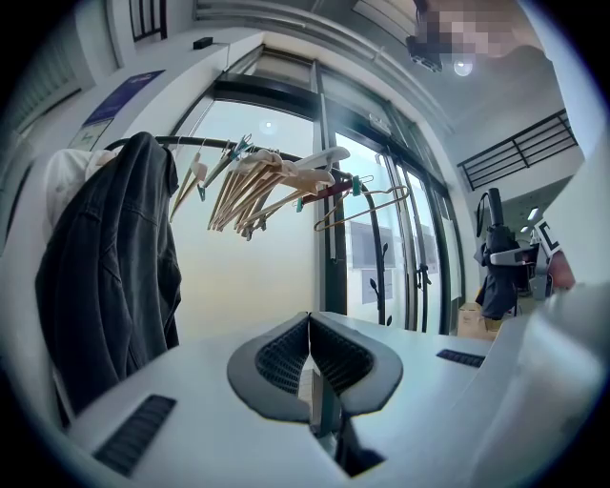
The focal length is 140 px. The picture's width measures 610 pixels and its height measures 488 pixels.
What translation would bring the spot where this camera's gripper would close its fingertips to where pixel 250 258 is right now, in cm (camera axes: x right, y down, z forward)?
(-26.8, 2.0, 52.5)

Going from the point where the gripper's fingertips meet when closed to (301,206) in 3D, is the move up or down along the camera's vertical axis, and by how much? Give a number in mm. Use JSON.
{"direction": "up", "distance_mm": 187}

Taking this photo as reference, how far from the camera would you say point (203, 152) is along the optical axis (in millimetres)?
641

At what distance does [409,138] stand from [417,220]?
1.757m

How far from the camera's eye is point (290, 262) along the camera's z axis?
70.1cm

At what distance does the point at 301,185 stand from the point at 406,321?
1260mm

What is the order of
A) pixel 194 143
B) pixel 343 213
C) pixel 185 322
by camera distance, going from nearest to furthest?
pixel 194 143
pixel 185 322
pixel 343 213

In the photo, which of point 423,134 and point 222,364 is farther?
point 423,134

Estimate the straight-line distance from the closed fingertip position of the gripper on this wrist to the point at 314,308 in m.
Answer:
0.652

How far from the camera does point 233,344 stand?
0.528 metres

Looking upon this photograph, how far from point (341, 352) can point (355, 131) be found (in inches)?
64.04

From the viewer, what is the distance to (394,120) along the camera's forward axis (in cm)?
185.4

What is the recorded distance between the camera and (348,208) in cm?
88.9

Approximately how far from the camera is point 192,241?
1.801 feet

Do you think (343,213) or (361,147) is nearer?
(343,213)

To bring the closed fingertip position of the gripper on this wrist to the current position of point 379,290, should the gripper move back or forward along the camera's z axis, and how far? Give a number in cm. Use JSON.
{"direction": "forward", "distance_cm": 35.0}

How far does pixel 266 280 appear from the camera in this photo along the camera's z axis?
64.3cm

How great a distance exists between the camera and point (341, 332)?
0.076 metres

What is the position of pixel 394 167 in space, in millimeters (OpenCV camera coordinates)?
(840, -729, 1163)

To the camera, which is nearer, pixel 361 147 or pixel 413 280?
pixel 413 280

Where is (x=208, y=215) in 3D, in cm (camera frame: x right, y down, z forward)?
(-46.5, -12.8, 59.8)

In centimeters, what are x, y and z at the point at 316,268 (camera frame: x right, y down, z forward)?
(5.4, 13.2, 73.9)

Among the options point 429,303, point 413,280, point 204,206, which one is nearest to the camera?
point 204,206

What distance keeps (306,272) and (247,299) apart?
0.313 metres

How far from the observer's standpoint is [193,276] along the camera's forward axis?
1.726 feet

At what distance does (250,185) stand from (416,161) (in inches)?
82.12

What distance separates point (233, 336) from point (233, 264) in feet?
1.089
